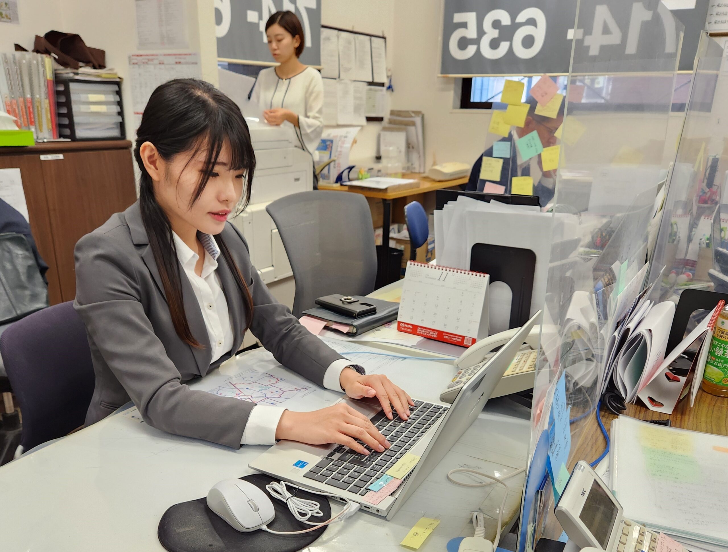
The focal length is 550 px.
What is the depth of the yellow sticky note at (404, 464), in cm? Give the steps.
Edge pixels: (392, 477), (416, 455)
Physical span ≈ 5.1 cm
Span in the image = √((416 - 392)² + (477 - 455)²) = 33 px
Distance from the camera = focal length × physical span / span in the image = 550 × 5.1 / 33 = 85.0 cm
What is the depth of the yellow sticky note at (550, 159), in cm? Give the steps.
Edge pixels: (550, 146), (550, 170)
Physical span ≈ 12.3 cm
Span in the image = 170 - 146 = 24 px
Distance from the camera = focal length × physical span / span in the image = 550 × 12.3 / 24 = 281.9 cm
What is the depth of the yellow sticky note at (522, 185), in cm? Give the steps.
Edge pixels: (511, 186), (533, 186)
Physical span ≈ 11.3 cm
Span in the image = 533 - 511 = 22 px
Distance from the camera = focal length × physical span / span in the image = 550 × 11.3 / 22 = 282.5 cm
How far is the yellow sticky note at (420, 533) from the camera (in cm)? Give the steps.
Edge pixels: (431, 518), (407, 547)
Physical span ≈ 5.1 cm
Span in the image = √((431 - 407)² + (547 - 518)²) = 38 px
Distance from the camera = focal length × physical span / span in the image = 550 × 5.1 / 38 = 73.8 cm
